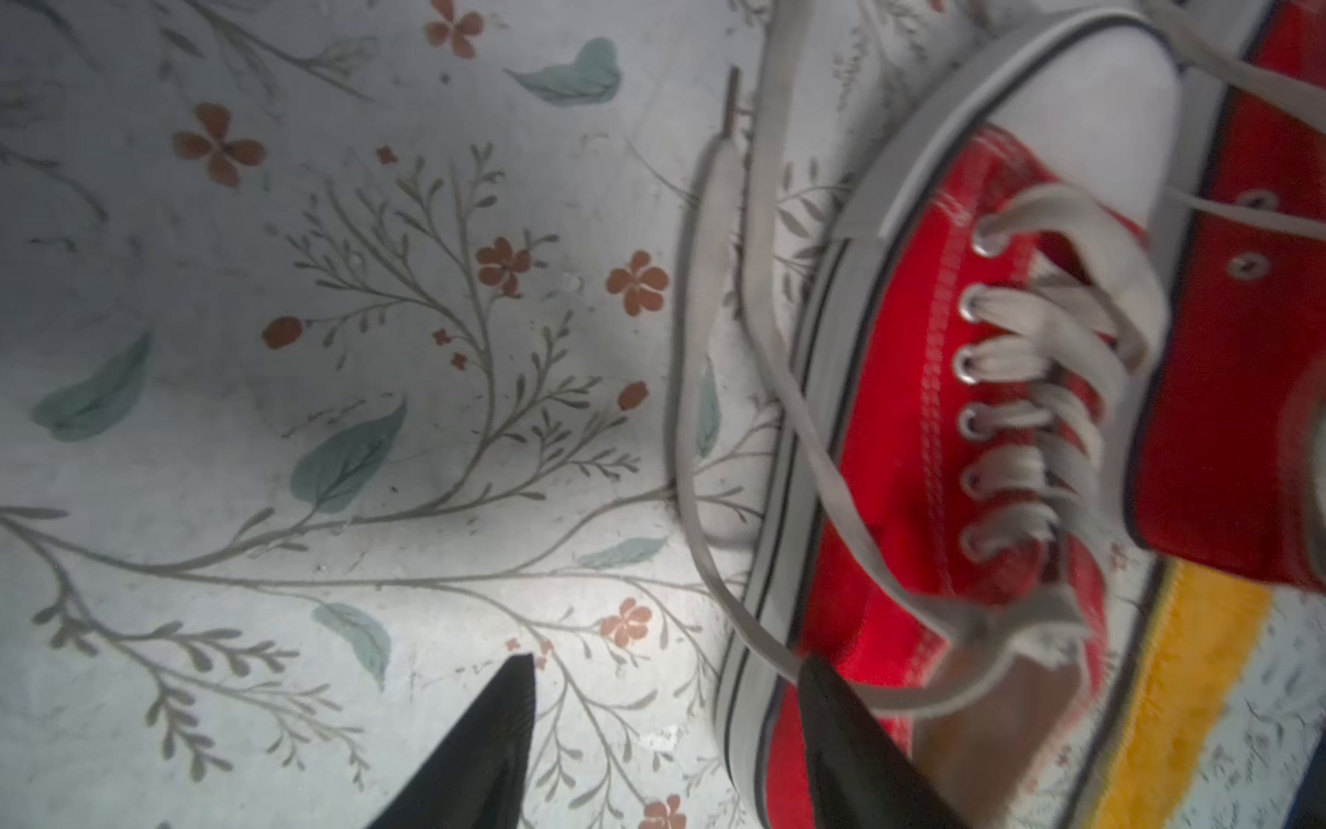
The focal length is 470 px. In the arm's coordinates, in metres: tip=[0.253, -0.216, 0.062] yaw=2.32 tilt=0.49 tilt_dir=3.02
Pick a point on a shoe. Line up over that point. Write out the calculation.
Shoe: at (987, 315)
Spot straight below the gripper: (600, 570)
Gap right in the picture: about 0.100 m
Gap up in the picture: about 0.069 m
Picture right, in the arm's axes = (cos(yaw), sin(yaw)) = (cos(2.32), sin(2.32)) = (-0.681, 0.732)
Picture up, in the arm's axes = (-sin(yaw), cos(yaw)) = (-0.732, -0.681)
Move = gap right * picture right + gap up * picture up = 0.100 * (-0.681, 0.732) + 0.069 * (-0.732, -0.681) = (-0.119, 0.026) m
Goal = tip + move = (0.253, -0.216) + (-0.119, 0.026) = (0.134, -0.190) m
Distance to move = sqrt((-0.119)^2 + 0.026^2) = 0.122 m
Lined up before moving (within 0.02 m)? 0.122 >= 0.02, so no
